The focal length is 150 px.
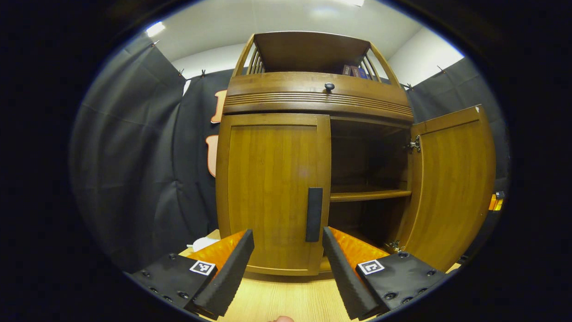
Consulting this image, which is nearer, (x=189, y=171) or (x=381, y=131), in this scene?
(x=381, y=131)

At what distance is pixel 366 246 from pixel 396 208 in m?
0.436

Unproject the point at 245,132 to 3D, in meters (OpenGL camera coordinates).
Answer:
(-0.100, 0.079, -0.346)

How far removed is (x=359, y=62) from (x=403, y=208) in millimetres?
876

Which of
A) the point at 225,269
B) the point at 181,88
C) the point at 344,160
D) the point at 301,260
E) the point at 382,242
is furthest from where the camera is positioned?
the point at 181,88

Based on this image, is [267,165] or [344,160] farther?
[344,160]

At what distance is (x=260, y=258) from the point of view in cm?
32.5

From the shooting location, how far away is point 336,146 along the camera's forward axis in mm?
659

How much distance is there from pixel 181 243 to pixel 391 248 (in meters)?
1.167

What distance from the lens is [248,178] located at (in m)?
0.338

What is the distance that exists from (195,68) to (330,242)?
1.686 m

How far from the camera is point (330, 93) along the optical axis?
342mm

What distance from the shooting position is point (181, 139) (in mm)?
840

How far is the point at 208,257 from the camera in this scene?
0.075 meters

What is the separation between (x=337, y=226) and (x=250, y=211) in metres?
0.550

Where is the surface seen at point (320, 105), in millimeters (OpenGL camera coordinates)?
(86, 160, -341)

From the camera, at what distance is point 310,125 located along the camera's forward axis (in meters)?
0.344

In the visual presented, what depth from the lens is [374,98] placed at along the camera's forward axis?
0.332 meters

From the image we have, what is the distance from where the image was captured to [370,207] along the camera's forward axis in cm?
57.6

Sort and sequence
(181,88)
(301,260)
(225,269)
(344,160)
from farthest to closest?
(181,88) > (344,160) > (301,260) > (225,269)

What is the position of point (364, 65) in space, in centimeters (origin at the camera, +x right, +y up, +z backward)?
(41.8, 58.6, -54.1)

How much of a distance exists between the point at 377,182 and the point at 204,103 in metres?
1.217

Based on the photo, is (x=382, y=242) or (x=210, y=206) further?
(x=210, y=206)
